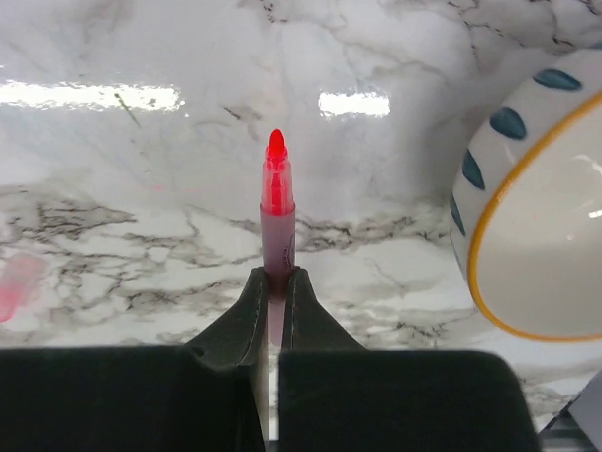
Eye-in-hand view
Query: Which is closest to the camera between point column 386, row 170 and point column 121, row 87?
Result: Point column 121, row 87
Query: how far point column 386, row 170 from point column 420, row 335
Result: 11.7 centimetres
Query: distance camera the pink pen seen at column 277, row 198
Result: 11.7 centimetres
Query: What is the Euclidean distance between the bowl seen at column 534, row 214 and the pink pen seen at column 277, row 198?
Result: 11.5 centimetres
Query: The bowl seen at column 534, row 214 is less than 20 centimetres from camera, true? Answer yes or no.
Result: Yes
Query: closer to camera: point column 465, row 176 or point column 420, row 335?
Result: Point column 465, row 176
